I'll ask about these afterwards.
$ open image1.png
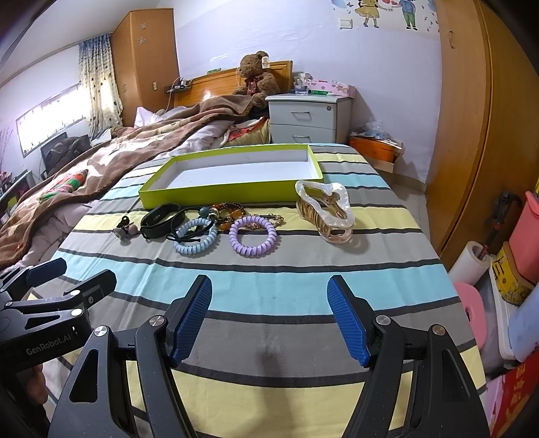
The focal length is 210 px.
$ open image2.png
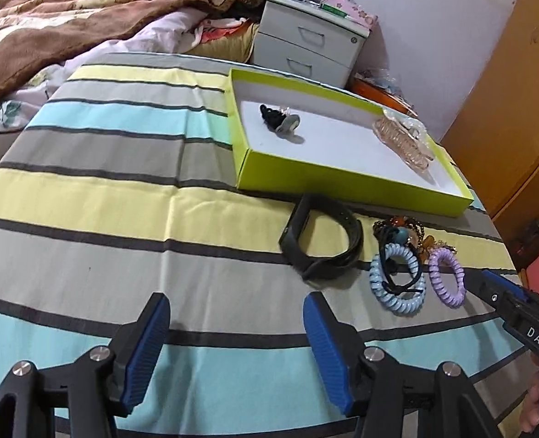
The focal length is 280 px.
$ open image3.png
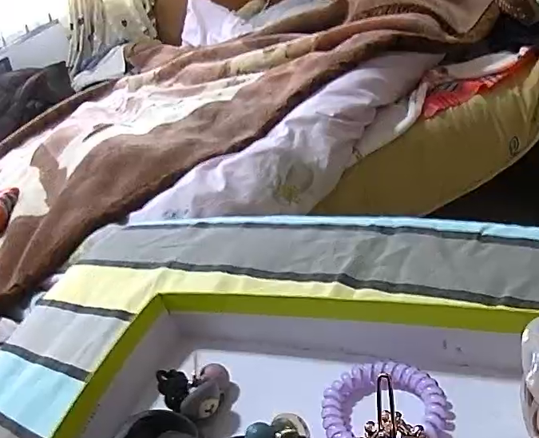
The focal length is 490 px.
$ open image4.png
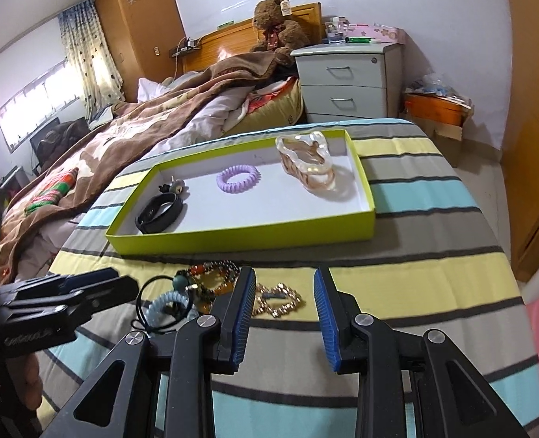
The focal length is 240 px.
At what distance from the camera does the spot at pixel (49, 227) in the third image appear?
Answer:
Around 0.648 meters
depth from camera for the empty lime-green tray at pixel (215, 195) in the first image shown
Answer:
Around 0.277 meters
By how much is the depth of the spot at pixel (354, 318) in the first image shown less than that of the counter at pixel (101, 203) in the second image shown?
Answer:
0.075 meters
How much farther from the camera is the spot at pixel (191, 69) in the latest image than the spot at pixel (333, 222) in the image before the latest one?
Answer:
1.508 meters
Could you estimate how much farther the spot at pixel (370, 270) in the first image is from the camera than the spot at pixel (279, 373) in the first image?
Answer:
Around 0.062 meters
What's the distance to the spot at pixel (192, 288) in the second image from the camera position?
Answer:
Around 0.140 meters
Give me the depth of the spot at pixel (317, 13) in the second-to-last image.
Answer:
Around 1.231 meters
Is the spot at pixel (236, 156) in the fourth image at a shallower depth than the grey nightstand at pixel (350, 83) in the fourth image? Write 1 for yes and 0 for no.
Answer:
1
